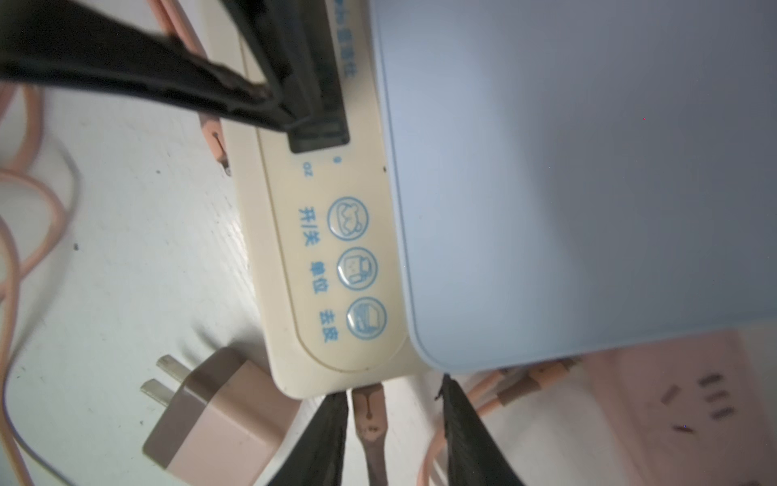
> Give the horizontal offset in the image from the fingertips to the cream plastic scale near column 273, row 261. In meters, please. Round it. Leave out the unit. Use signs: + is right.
-0.04
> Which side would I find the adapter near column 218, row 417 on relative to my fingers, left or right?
left
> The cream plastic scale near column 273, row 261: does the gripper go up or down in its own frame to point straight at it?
up
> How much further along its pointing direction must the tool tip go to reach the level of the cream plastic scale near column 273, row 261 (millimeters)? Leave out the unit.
7
